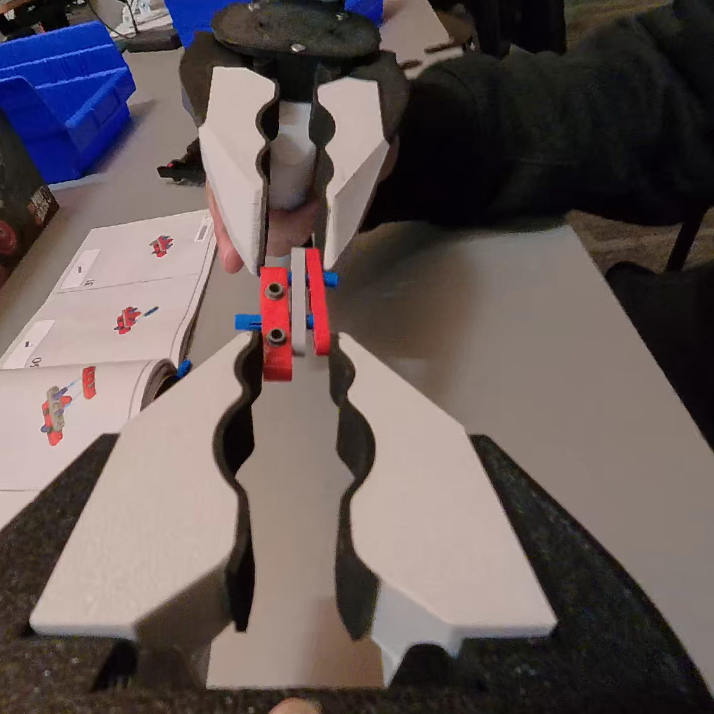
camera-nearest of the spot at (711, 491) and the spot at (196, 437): The spot at (196, 437)
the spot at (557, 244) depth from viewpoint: 32.8 centimetres
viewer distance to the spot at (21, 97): 45.2 centimetres
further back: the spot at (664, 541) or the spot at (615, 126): The spot at (615, 126)
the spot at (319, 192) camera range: 18.4 centimetres
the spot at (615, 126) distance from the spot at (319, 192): 23.4 centimetres
